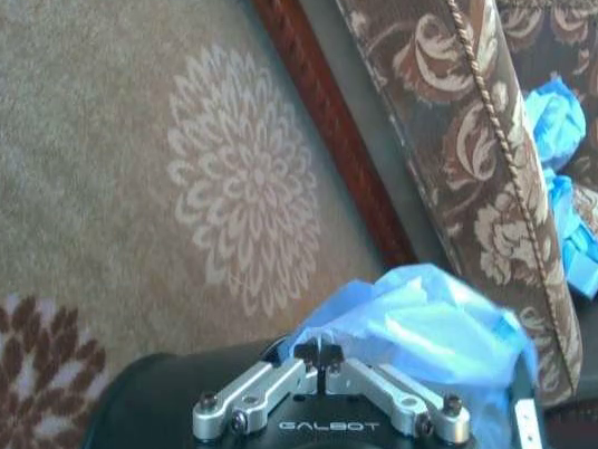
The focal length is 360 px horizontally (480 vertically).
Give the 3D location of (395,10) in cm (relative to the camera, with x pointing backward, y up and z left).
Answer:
(-60.7, 26.7, -16.1)

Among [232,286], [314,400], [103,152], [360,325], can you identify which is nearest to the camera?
[314,400]

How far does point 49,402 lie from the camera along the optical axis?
0.420 metres

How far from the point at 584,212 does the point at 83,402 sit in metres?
1.398

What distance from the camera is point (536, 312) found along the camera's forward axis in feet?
2.872

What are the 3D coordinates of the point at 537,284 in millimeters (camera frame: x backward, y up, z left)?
(-837, -105, -555)

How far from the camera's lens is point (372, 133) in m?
0.826

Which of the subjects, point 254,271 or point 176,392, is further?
point 254,271

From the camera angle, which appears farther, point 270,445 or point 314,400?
point 314,400

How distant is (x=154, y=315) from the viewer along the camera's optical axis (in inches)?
21.33

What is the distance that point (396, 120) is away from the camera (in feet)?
2.314

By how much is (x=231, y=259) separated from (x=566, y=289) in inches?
33.44

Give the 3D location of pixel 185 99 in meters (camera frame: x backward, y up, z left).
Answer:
(-0.661, 0.169, 0.206)

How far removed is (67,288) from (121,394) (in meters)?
0.123

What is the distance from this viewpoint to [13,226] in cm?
42.4

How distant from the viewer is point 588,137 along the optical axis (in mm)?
1254

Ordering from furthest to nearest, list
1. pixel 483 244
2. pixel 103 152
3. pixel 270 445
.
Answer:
pixel 483 244
pixel 103 152
pixel 270 445

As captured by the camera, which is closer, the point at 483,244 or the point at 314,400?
the point at 314,400

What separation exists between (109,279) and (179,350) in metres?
0.132

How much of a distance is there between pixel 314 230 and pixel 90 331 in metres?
0.540

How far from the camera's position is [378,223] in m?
0.940

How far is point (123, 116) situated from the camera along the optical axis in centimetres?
55.9

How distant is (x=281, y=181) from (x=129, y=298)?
0.408 meters
